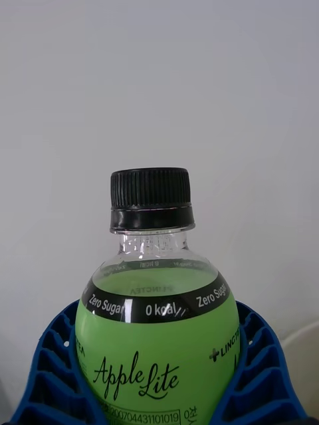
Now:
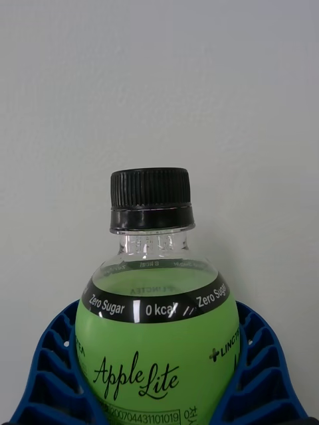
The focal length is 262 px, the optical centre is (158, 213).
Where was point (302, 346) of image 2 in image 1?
out of view
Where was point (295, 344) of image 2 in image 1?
out of view
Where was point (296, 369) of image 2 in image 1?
out of view
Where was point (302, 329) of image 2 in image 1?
out of view
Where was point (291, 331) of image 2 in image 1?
out of view
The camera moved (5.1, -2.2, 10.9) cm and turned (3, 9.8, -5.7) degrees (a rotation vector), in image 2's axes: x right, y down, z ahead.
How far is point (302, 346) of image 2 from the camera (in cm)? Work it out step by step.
In image 1: out of view, so can't triangulate
Estimated depth ≈ 17.6 cm
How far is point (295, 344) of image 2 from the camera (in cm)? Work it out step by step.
In image 1: out of view, so can't triangulate
Estimated depth ≈ 17.6 cm
